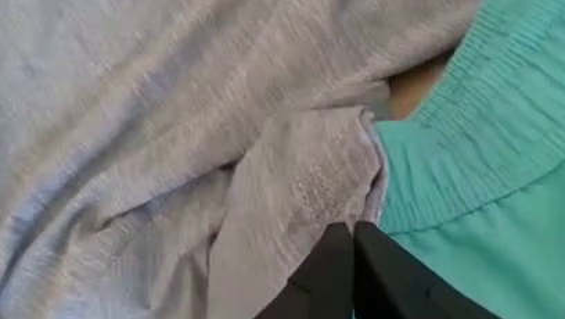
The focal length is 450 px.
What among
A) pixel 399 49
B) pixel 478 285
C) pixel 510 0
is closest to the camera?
pixel 478 285

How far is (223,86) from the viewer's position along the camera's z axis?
24.4cm

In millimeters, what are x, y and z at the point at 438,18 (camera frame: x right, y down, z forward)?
(81, -72, 230)

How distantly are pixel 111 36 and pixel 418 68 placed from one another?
0.172 meters

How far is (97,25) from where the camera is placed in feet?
0.876

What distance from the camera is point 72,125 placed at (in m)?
0.254

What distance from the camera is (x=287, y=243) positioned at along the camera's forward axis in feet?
0.468

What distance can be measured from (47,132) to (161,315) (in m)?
0.120

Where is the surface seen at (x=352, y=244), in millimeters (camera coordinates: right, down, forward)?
(14, 17, 88)

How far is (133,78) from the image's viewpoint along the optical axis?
0.254 meters

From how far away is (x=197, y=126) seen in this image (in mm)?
233

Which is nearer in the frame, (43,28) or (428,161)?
(428,161)

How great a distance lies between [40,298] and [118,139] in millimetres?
90

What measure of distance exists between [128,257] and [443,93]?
170 millimetres

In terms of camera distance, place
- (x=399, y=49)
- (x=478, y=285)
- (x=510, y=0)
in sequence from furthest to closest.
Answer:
(x=399, y=49) → (x=510, y=0) → (x=478, y=285)

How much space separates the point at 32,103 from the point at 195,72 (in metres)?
0.096

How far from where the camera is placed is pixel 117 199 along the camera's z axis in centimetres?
23.7

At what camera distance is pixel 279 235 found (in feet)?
0.478

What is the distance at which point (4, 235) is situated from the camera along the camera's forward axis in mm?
244

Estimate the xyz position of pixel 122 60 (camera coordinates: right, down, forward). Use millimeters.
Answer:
(-89, -55, 259)

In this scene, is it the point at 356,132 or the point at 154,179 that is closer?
the point at 356,132

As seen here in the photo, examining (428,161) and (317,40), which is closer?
(428,161)

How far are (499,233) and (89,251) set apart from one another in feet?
0.640
